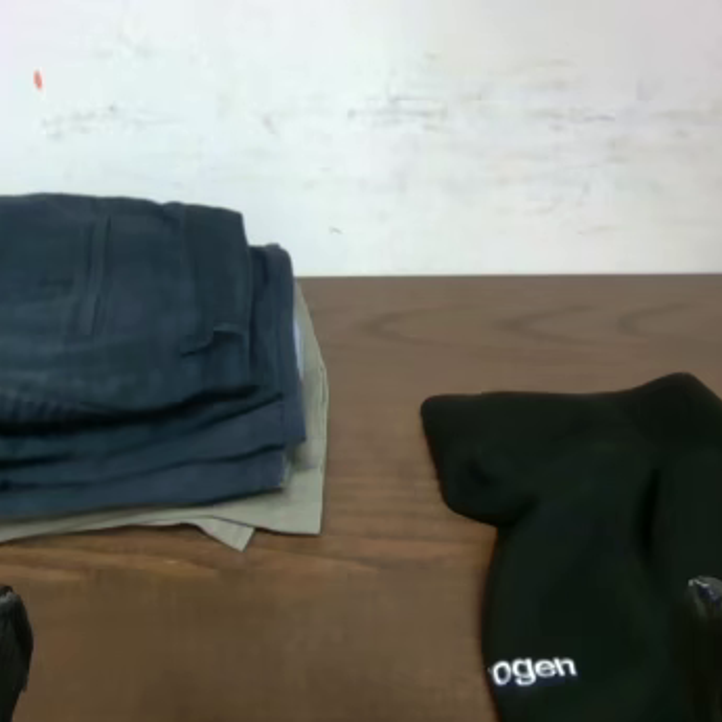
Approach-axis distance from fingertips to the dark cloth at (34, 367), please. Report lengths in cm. Approx. 22.7 centimeters
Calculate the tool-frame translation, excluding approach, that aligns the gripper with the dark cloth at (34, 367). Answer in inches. 6.1 inches left, then 2.7 inches down
